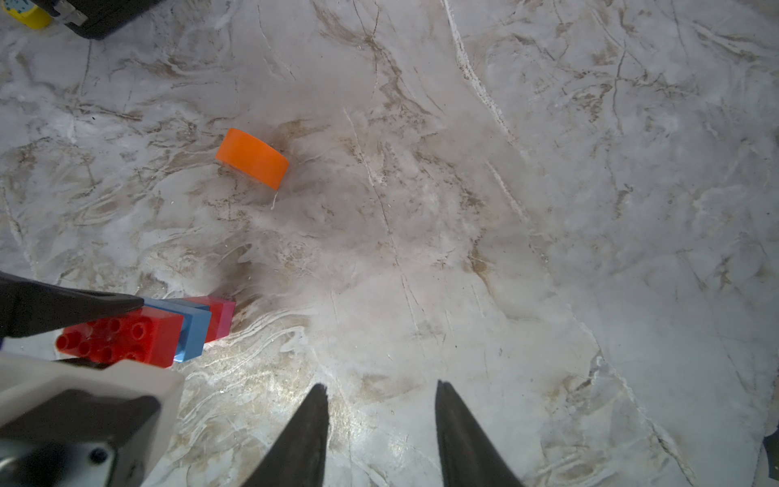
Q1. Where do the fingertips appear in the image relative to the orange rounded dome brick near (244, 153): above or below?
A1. Below.

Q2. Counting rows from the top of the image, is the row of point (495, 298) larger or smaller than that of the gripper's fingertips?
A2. Smaller.

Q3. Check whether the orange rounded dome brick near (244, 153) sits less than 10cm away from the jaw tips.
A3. Nope.

